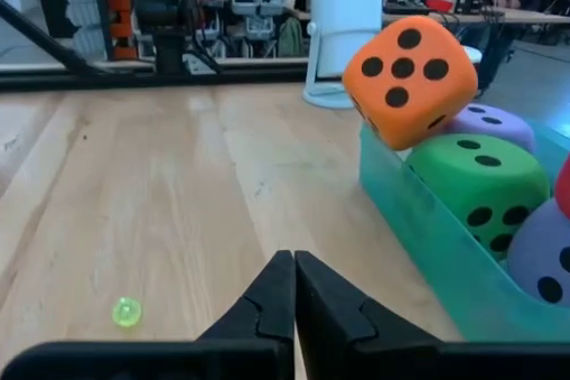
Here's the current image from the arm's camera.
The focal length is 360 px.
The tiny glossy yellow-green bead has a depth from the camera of 23 cm.
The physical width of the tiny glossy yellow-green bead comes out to 2 cm.
